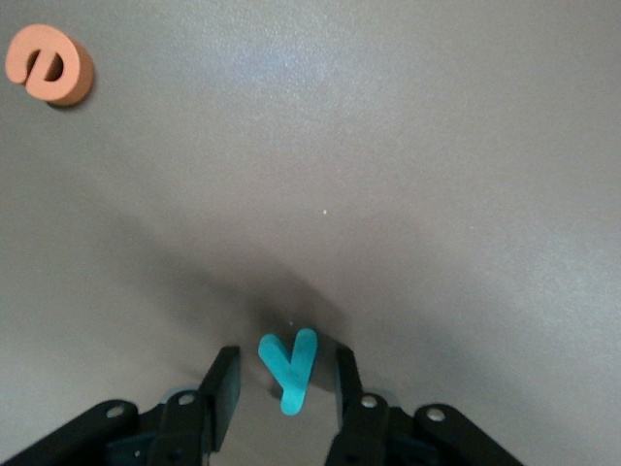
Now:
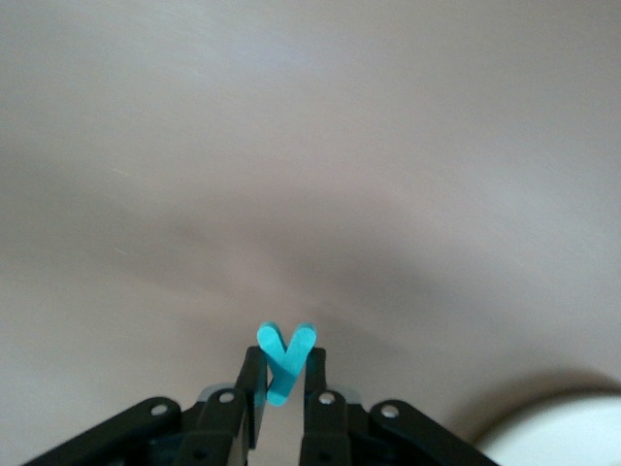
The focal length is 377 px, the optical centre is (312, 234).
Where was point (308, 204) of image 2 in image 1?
[587, 313]
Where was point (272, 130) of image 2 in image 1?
[567, 202]
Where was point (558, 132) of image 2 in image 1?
out of view
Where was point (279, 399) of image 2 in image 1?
moved
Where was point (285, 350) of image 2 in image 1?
moved
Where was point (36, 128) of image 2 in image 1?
[237, 142]
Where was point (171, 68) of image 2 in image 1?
[451, 92]
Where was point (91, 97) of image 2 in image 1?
[328, 112]
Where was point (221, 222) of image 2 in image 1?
[458, 317]
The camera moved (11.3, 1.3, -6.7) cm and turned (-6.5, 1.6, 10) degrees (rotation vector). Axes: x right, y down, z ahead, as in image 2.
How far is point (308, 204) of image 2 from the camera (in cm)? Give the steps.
Same point in image 1: (587, 313)
Lens distortion: small
With the camera's turn undone = (587, 313) rotated by (6.5, -1.6, -10) degrees = (574, 222)
Disparity in x = 574 − 308 = 266 px
Pixels from centre = 574 − 312 = 262 px
Depth = (focal length × move right − pixels from centre × move ahead) / disparity = (377 × 11.3 − 262 × (-6.7)) / 266 = (4260.1 − (-1755.4)) / 266 = 6015.5 / 266 = 22.6 cm
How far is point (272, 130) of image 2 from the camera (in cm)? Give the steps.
Same point in image 1: (567, 202)
Lens distortion: small
With the camera's turn undone = (567, 202) rotated by (6.5, -1.6, -10) degrees = (544, 116)
Disparity in x = 544 − 272 = 272 px
Pixels from centre = 544 − 312 = 232 px
Depth = (focal length × move right − pixels from centre × move ahead) / disparity = (377 × 11.3 − 232 × (-6.7)) / 272 = (4260.1 − (-1554.4)) / 272 = 5814.5 / 272 = 21.4 cm
